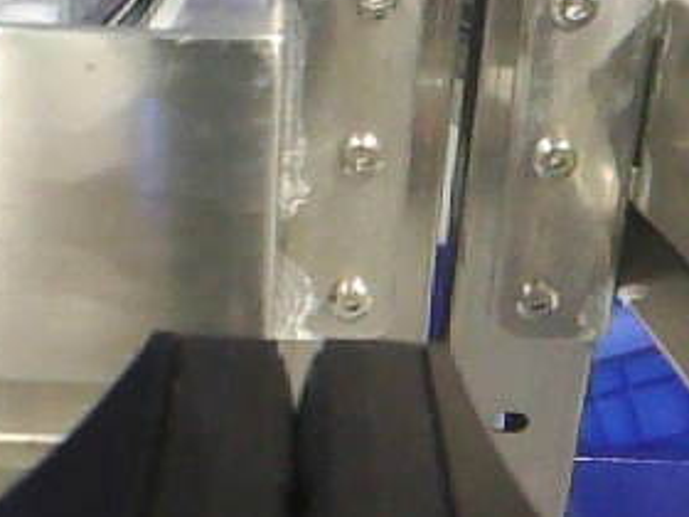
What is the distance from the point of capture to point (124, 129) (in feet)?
0.692

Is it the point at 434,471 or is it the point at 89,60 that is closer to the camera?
the point at 434,471

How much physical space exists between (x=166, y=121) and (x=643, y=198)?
0.655ft

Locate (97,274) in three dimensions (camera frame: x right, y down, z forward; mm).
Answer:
(-46, 3, 224)

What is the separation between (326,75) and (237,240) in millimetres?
131

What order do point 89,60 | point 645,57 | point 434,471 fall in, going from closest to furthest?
point 434,471
point 89,60
point 645,57

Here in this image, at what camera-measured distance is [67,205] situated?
0.222m

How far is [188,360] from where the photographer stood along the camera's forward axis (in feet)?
0.353

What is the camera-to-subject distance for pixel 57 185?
0.219 metres

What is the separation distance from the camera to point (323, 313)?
1.224ft

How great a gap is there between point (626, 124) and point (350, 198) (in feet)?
0.272

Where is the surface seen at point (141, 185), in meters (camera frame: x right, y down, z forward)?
(-0.037, -0.013, 0.217)

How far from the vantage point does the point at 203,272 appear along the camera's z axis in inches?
8.50

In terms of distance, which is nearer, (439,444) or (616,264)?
(439,444)

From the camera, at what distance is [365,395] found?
102 millimetres

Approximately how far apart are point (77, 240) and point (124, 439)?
0.136m

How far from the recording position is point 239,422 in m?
0.098

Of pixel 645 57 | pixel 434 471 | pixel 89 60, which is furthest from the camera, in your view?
pixel 645 57

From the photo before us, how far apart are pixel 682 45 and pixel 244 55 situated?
0.171 metres

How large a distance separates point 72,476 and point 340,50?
256mm

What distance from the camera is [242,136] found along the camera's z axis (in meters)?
0.206

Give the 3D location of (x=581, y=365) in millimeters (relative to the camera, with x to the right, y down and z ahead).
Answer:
(78, 35, 409)
